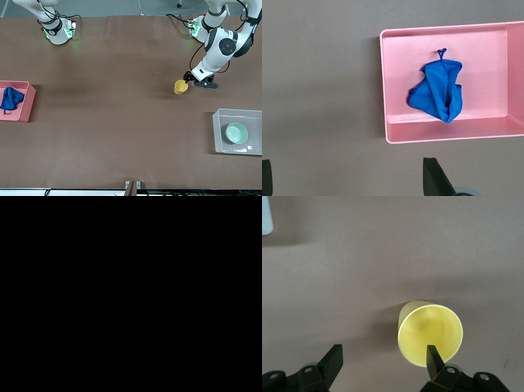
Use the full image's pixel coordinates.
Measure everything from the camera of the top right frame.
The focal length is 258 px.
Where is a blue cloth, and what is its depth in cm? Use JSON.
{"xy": [439, 91], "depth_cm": 57.2}
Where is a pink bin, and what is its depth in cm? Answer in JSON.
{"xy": [485, 69], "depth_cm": 61.8}
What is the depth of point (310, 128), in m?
0.645
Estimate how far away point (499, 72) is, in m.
0.618
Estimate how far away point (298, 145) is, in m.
0.651
